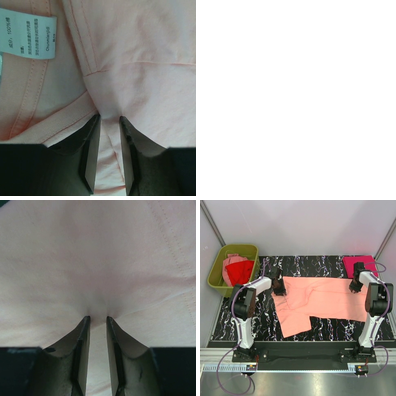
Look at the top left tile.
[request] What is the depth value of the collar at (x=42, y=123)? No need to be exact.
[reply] That's 0.13 metres.
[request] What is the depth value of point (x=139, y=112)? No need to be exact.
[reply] That's 0.15 metres.
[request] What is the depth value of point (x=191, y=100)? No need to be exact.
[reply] That's 0.16 metres.
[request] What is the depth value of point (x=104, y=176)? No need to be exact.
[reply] That's 0.20 metres.
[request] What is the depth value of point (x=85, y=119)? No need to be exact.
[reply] That's 0.14 metres.
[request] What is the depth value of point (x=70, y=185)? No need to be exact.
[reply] That's 0.06 metres.
